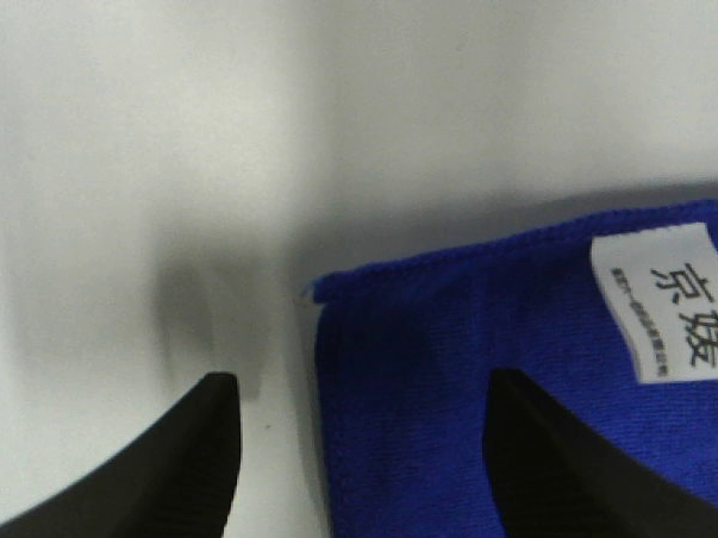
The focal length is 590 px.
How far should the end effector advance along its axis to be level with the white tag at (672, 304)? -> 1.8 centimetres
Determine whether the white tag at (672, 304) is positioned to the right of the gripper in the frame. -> Yes
